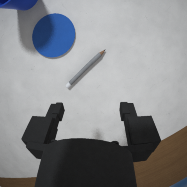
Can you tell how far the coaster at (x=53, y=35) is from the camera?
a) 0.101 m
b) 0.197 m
b

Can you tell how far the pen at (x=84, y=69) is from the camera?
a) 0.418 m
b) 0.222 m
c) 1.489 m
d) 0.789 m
b

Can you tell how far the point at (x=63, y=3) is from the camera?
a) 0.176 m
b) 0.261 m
a

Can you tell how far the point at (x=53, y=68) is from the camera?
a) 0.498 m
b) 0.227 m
b

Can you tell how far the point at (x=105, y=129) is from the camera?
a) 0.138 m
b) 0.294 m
b

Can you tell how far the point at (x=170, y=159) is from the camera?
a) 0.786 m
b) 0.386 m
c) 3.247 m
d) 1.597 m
d

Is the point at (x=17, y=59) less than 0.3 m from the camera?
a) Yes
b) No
a

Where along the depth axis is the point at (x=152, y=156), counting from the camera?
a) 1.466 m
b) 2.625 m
a

